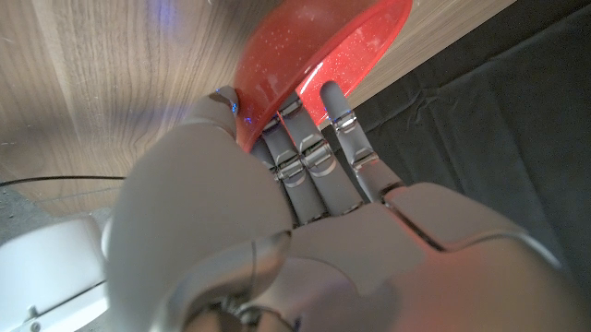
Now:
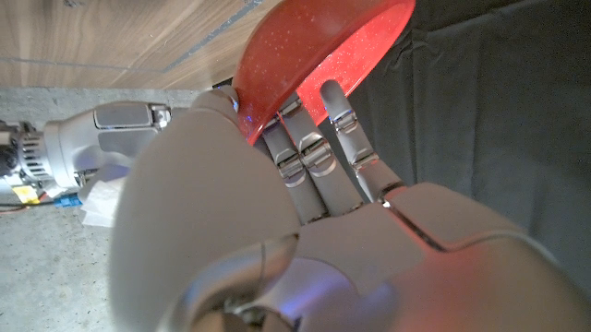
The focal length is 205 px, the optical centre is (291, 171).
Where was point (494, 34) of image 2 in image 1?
[501, 75]
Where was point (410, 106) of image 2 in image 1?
[443, 150]
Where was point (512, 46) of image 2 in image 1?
[525, 80]
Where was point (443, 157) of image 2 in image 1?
[498, 191]
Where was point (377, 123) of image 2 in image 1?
[414, 171]
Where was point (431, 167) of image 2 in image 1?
[488, 204]
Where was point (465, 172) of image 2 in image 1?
[531, 204]
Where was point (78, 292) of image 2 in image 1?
out of view
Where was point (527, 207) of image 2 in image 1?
out of view
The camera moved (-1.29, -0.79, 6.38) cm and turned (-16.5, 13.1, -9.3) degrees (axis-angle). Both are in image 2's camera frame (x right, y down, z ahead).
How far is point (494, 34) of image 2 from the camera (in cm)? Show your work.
Same point in image 1: (501, 75)
Lens distortion: small, but non-square pixels can throw off triangulation
Depth ≈ 35.5 cm
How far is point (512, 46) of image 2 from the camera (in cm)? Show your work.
Same point in image 1: (525, 80)
Lens distortion: small, but non-square pixels can throw off triangulation
Depth ≈ 34.5 cm
